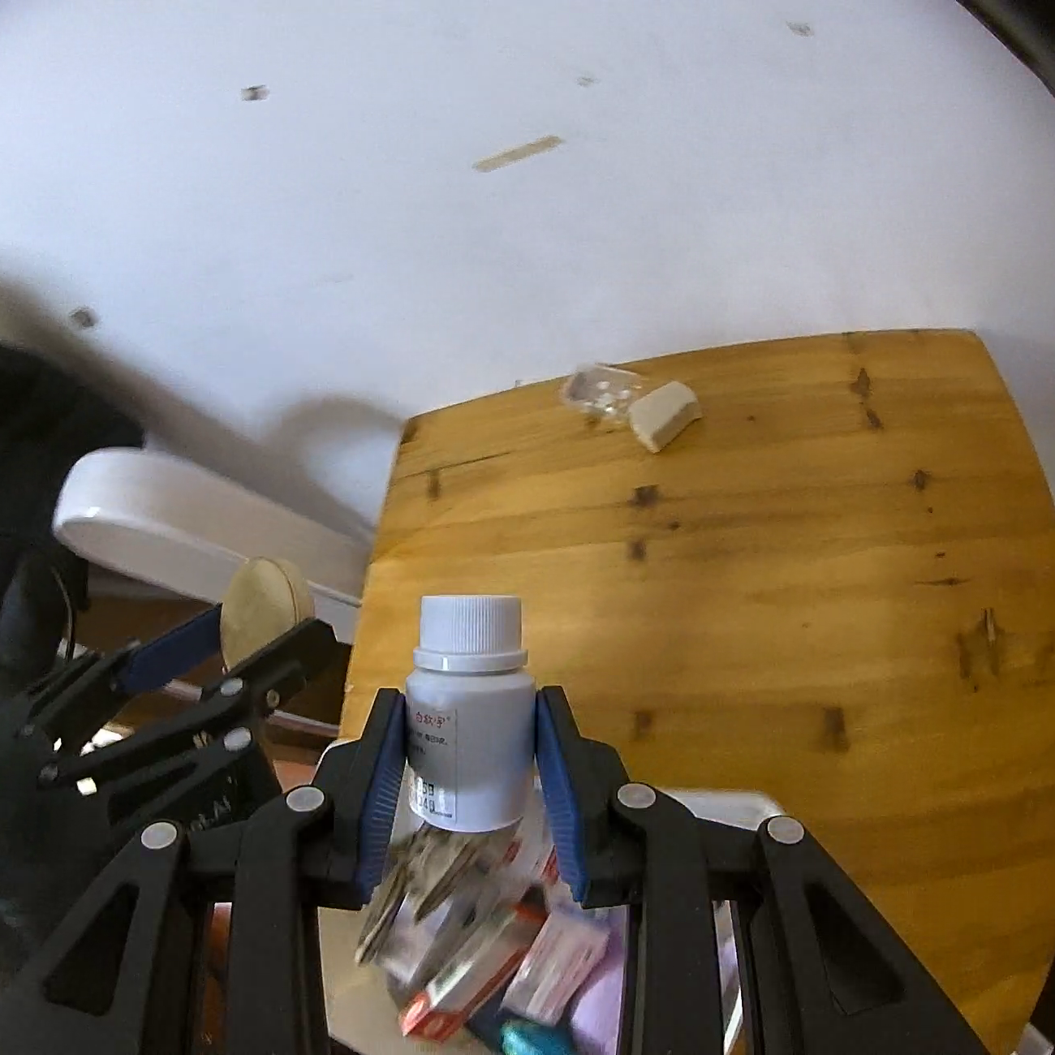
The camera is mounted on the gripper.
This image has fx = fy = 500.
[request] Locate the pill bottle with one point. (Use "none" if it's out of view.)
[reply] column 470, row 707
